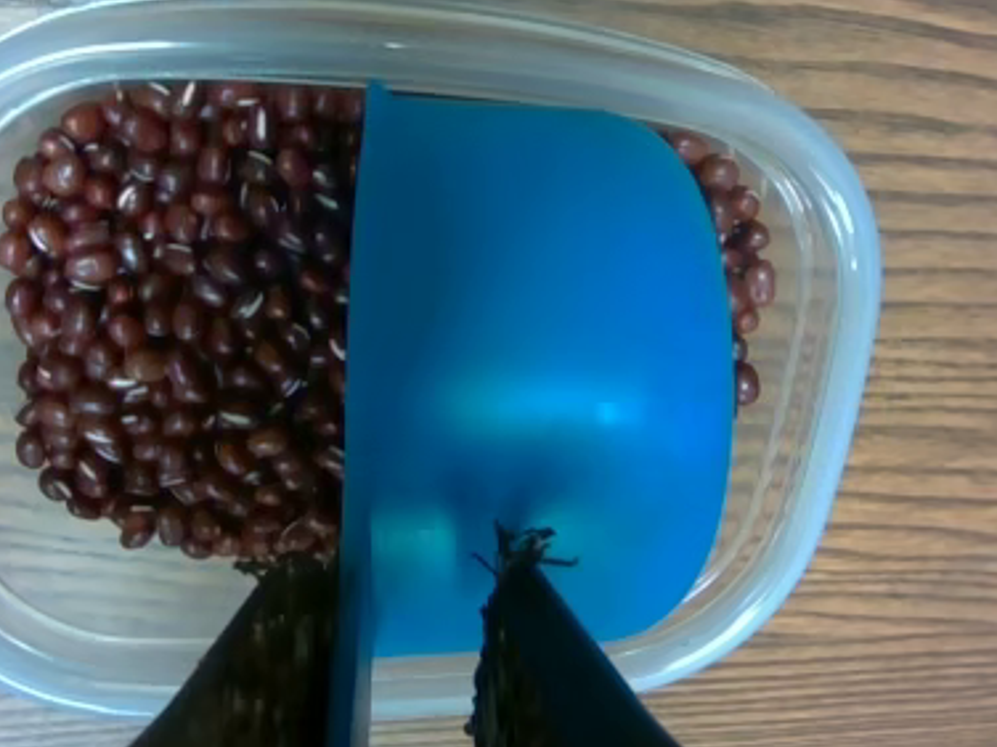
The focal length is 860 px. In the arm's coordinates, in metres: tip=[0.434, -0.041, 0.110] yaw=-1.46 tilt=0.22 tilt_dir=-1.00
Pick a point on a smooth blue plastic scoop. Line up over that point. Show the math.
Smooth blue plastic scoop: pixel (528, 340)
Spot straight below the gripper: (423, 589)
Error right in the image: about 0.014 m
Error up in the image: about 0.025 m
Image right, in the arm's axes = (cos(yaw), sin(yaw)) = (cos(-1.46), sin(-1.46)) = (0.111, -0.994)
Image up, in the arm's axes = (-sin(yaw), cos(yaw)) = (0.994, 0.111)
Move = error right * image right + error up * image up = 0.014 * (0.111, -0.994) + 0.025 * (0.994, 0.111) = (0.026, -0.011) m
Target = tip + move = (0.434, -0.041) + (0.026, -0.011) = (0.460, -0.052) m
Length of the move = sqrt(0.026^2 + (-0.011)^2) = 0.028 m
Lined up before moving (within 0.02 m)? 0.028 >= 0.02, so no
